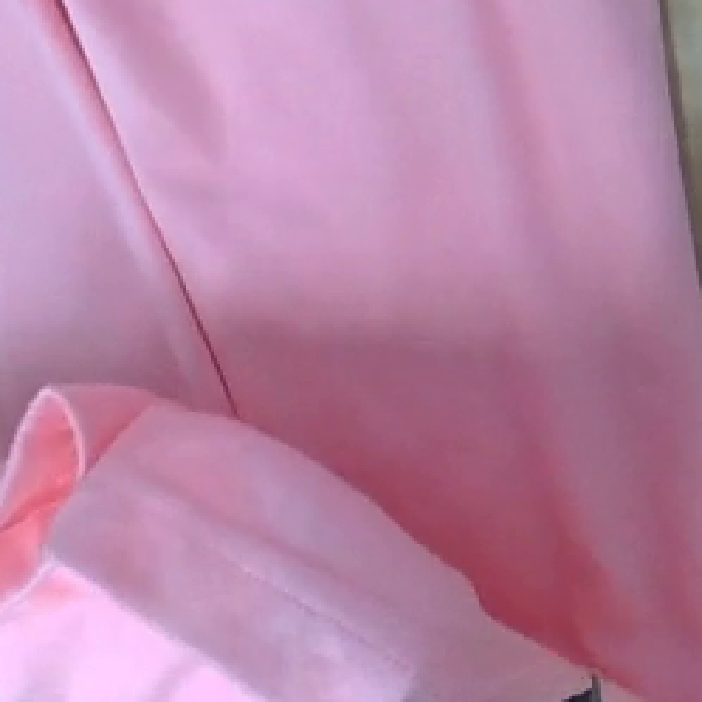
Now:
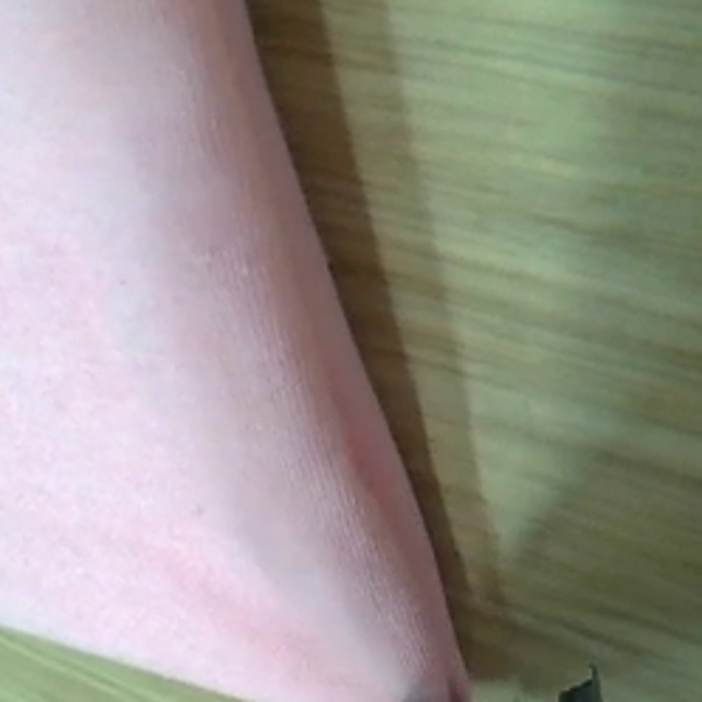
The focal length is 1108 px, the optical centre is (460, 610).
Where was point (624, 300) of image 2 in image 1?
out of view
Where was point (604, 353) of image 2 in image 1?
out of view
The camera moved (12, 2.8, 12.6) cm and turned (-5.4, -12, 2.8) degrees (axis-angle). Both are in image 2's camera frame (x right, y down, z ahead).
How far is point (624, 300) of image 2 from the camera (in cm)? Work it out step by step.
Same point in image 1: out of view, so can't triangulate
Depth by eye ≈ 9.7 cm
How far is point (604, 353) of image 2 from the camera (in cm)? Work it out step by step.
Same point in image 1: out of view, so can't triangulate
Depth by eye ≈ 10.3 cm
